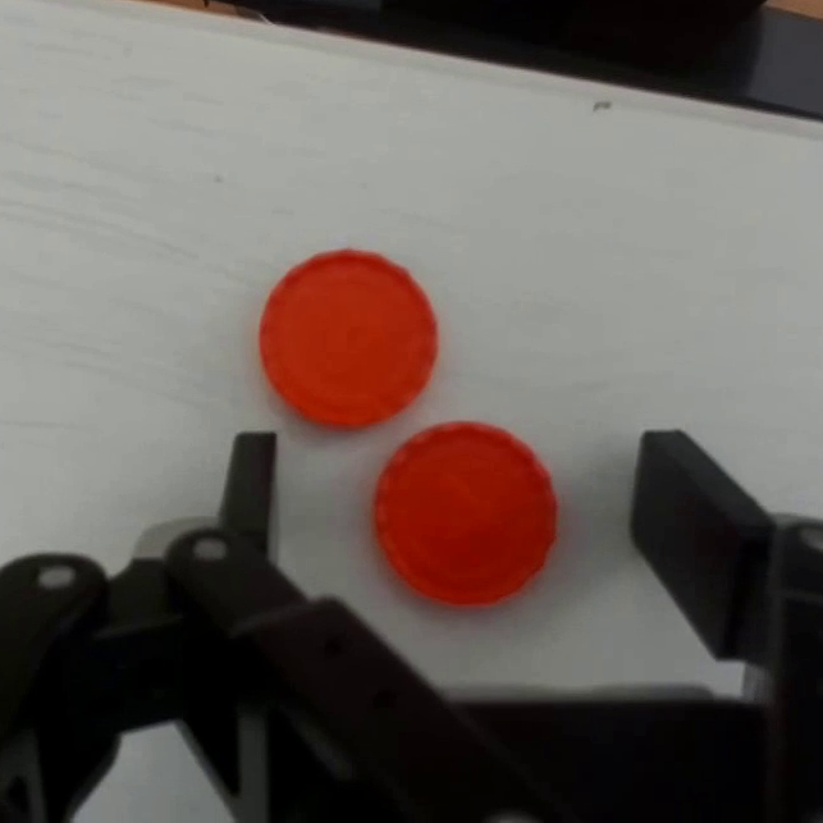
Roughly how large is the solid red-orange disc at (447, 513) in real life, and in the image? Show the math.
Physical size ≈ 3.1 cm
Endpoints: (375, 513), (557, 513)
Size in pixels = 557 - 375 = 182 px
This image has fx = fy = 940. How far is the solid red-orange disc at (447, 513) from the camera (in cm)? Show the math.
Depth = focal length × physical size / size in pixels = 940 × 3.1 / 182 = 16.0 cm
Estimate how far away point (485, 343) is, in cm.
17.0
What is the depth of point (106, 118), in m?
0.17
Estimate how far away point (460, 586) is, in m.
0.16
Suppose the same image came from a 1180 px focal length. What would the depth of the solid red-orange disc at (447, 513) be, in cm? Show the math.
Depth = focal length × physical size / size in pixels = 1180 × 3.1 / 182 = 20.1 cm
